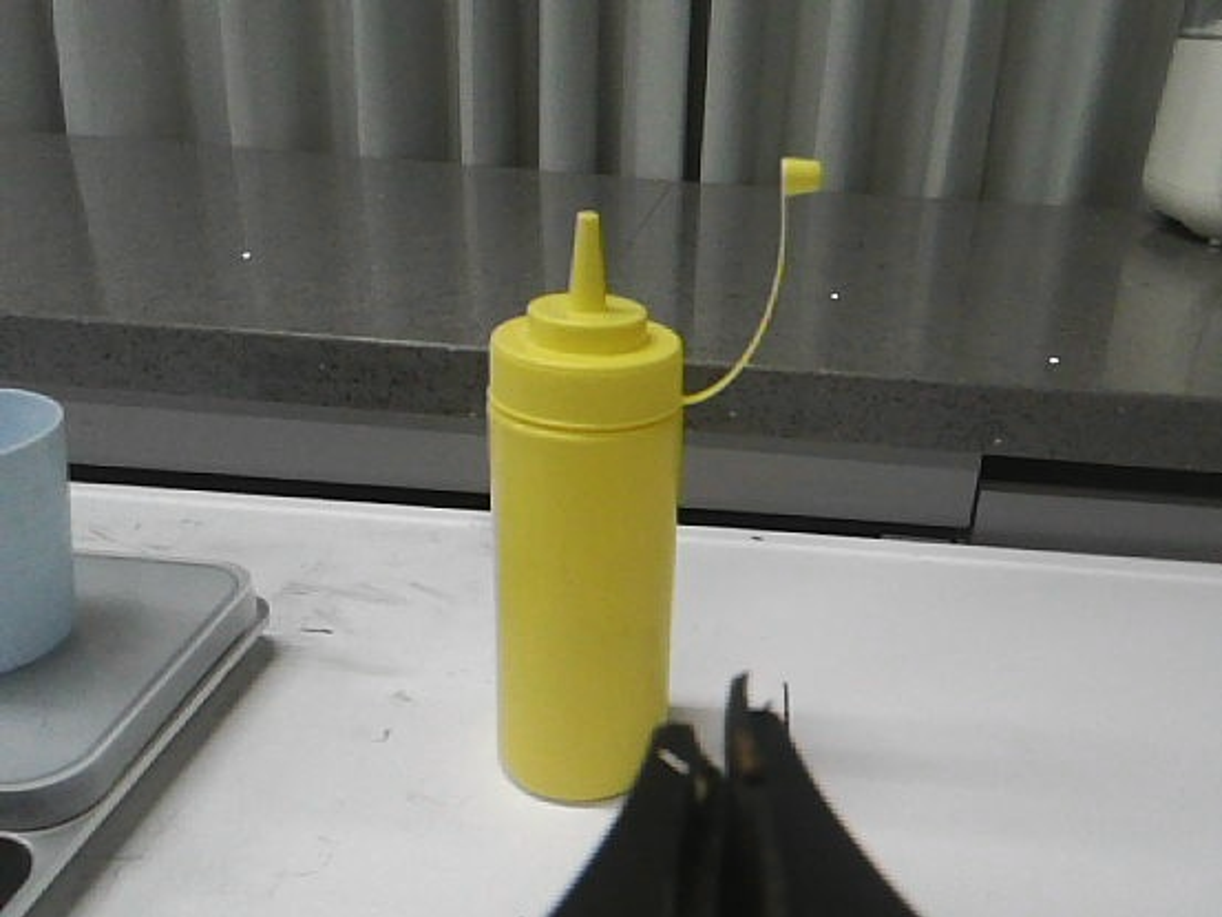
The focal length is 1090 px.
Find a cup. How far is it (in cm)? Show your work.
Position in the image: (36, 546)
Edges: (37, 394), (37, 657)
Size in the image = 657 − 394 = 263 px
Actual size ≈ 9.2 cm
Depth = focal length × actual size / size in the image = 1090 × 9.2 / 263 = 38.1 cm
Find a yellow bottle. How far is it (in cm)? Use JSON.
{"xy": [586, 398], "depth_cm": 32.4}
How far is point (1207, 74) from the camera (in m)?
0.891
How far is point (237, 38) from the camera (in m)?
1.106
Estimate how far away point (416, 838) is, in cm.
37.1
